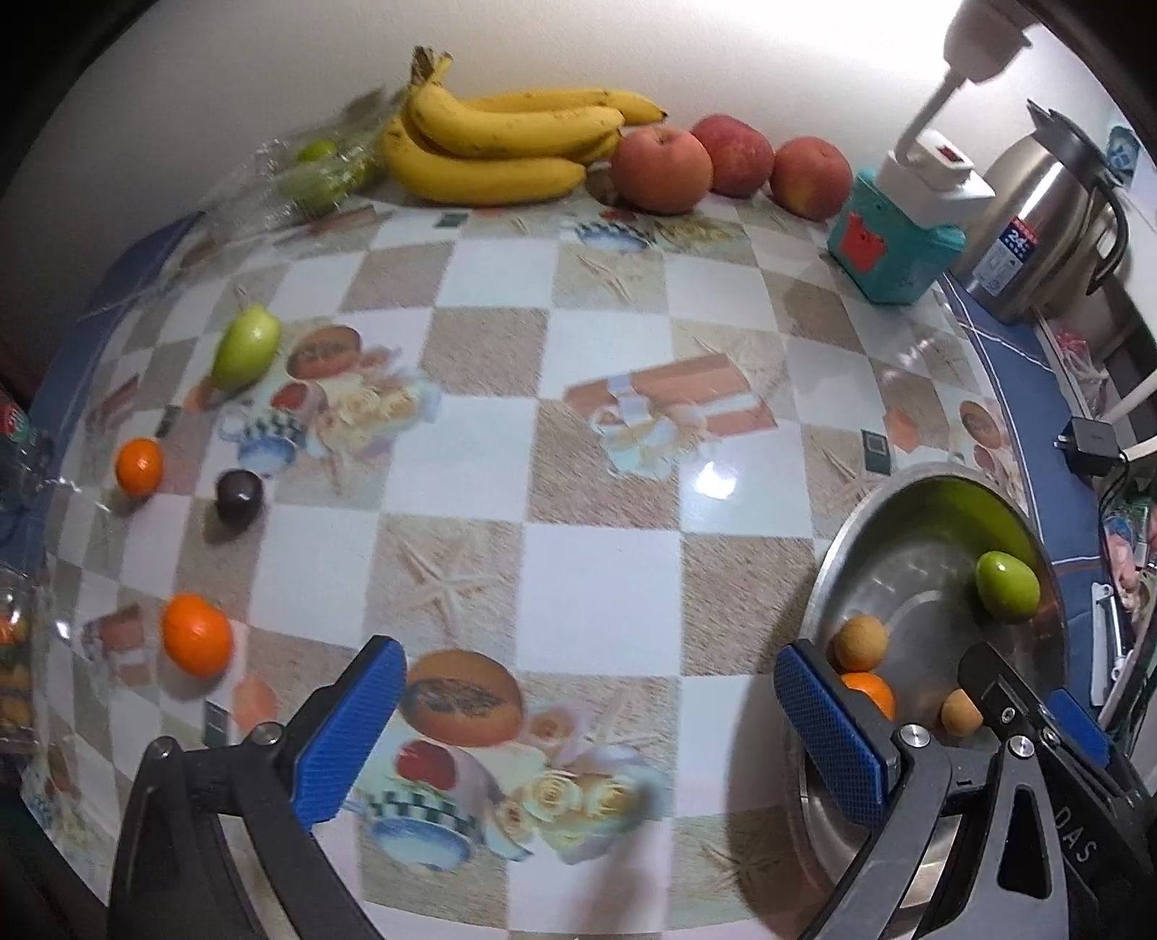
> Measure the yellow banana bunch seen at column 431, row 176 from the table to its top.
1.7 inches.
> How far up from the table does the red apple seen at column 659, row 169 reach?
2.2 inches.
